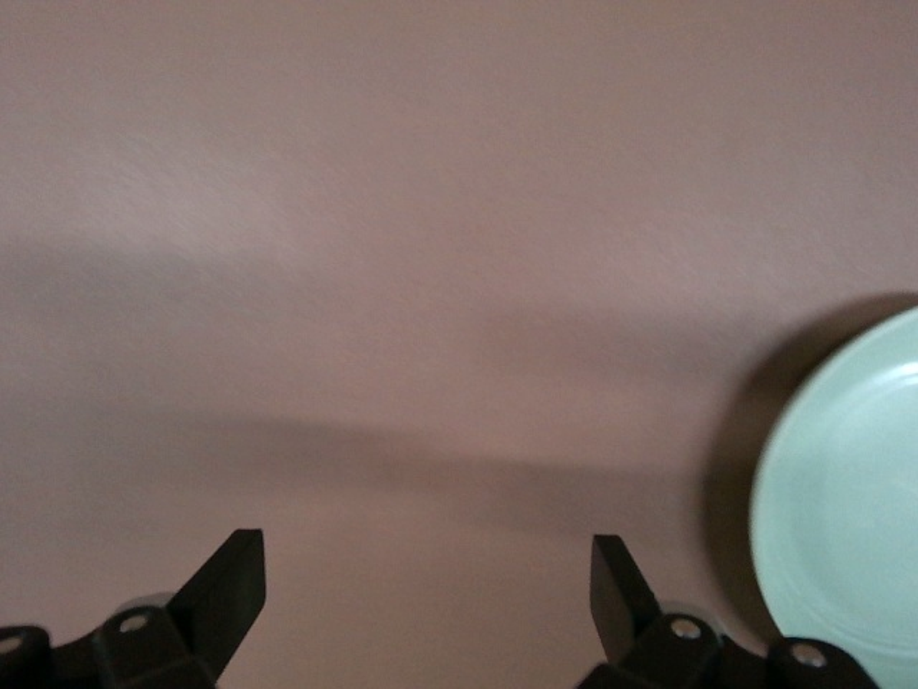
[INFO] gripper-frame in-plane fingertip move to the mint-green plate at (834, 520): right by 7.2in, down by 1.0in
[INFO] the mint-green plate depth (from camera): 10.2in
